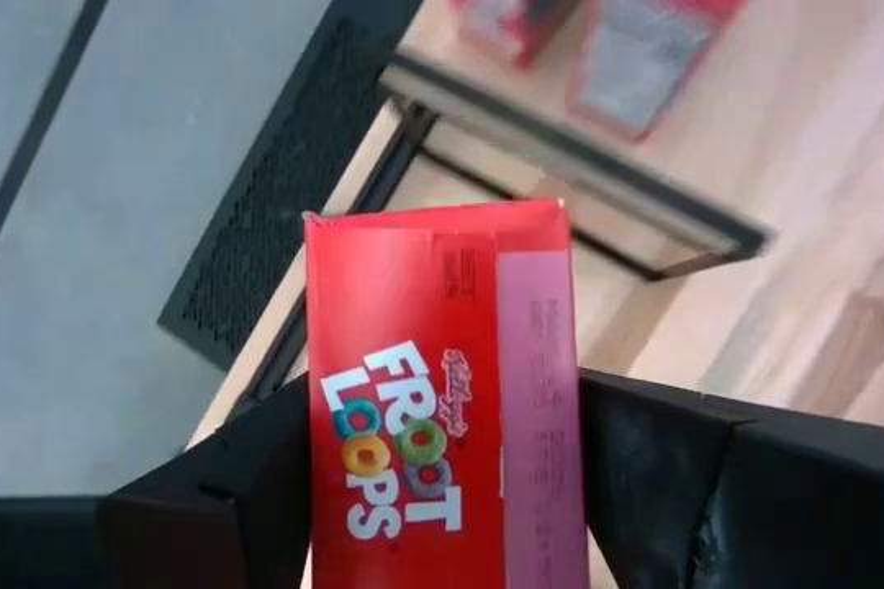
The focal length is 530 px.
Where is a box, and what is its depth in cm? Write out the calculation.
Position in the image: (444, 365)
Edge pixels: (309, 399), (576, 393)
Apparent size = √((576 - 309)² + (399 - 393)²) = 267 px
True size ≈ 4.3 cm
Depth = focal length · true size / apparent size = 530 · 4.3 / 267 = 8.5 cm
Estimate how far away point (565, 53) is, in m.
0.414
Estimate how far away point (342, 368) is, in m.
0.084
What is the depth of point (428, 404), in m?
0.083
